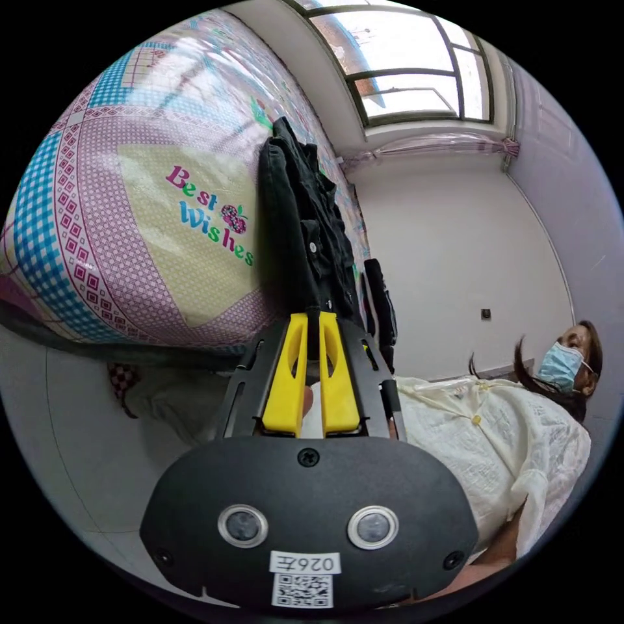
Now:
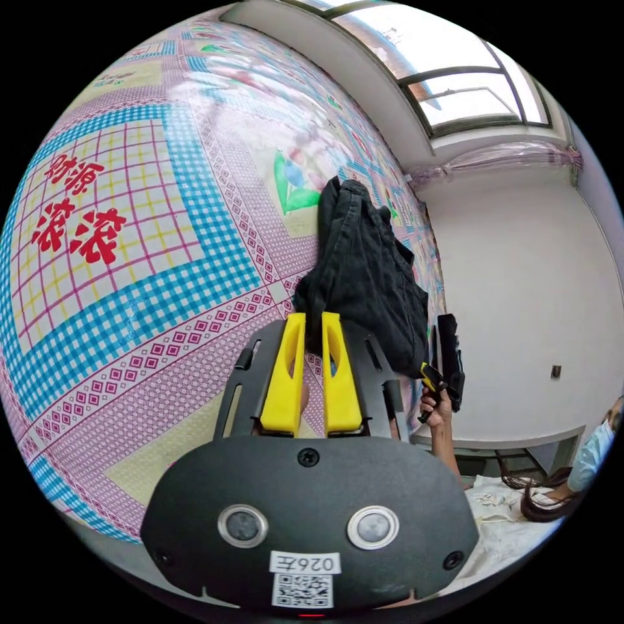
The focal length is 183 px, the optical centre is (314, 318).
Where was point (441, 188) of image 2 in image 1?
[369, 170]
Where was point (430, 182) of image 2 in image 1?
[360, 165]
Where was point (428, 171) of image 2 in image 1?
[358, 155]
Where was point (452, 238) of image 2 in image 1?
[379, 213]
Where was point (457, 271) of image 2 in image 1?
[381, 239]
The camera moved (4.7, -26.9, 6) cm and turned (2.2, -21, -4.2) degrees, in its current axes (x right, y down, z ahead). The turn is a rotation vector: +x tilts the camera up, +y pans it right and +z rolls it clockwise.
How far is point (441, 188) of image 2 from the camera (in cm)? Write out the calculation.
Match in image 1: (369, 170)
Lens distortion: too large to triangulate
Depth ≈ 138.9 cm
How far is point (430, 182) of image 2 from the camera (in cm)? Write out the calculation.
Match in image 1: (360, 165)
Lens distortion: too large to triangulate
Depth ≈ 135.3 cm
